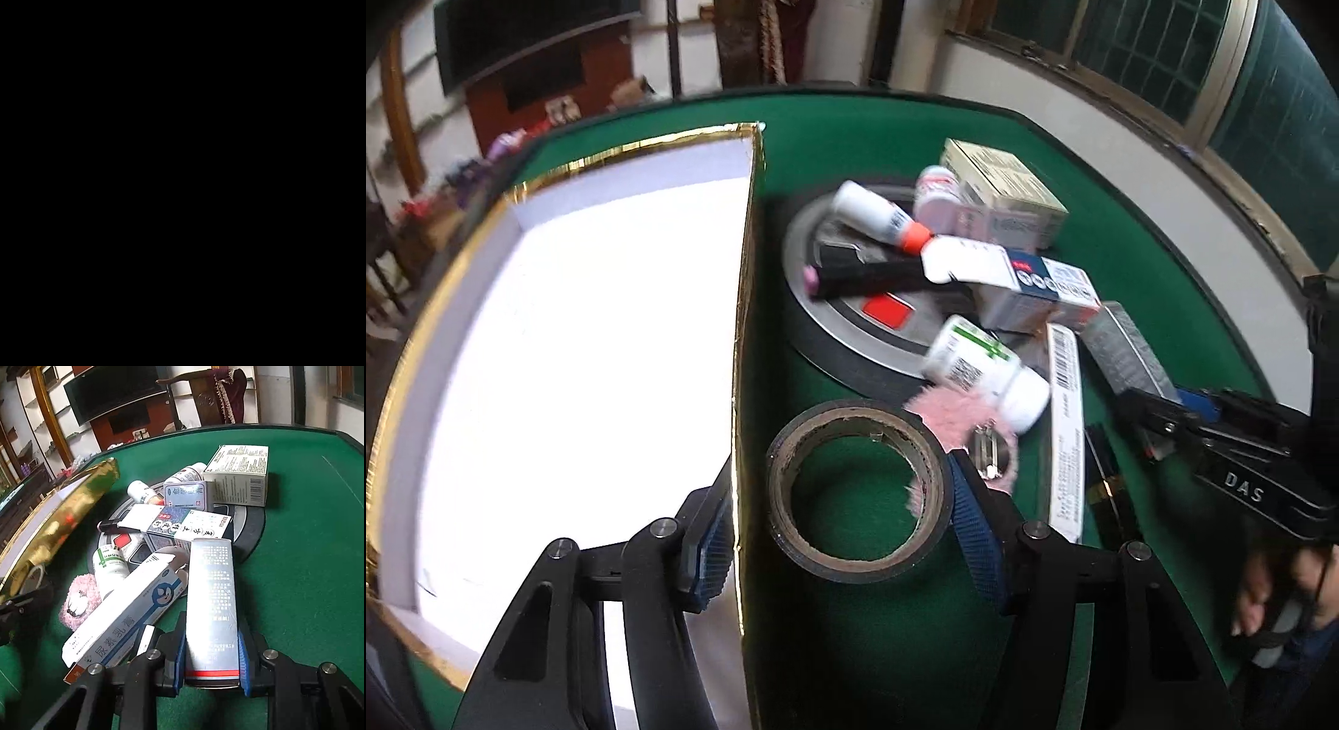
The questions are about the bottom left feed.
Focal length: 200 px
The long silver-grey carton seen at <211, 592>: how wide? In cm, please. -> Best guess: 2.7cm.
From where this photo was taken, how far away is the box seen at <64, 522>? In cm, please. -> 19.2cm, roughly.
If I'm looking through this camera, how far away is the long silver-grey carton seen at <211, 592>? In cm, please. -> Roughly 11.4cm from the viewpoint.
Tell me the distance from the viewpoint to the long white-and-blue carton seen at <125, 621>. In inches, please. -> I'd estimate 5.1in.
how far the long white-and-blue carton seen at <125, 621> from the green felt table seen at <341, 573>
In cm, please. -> Looks like 18.8cm.
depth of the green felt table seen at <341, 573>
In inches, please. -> Maybe 6.1in.
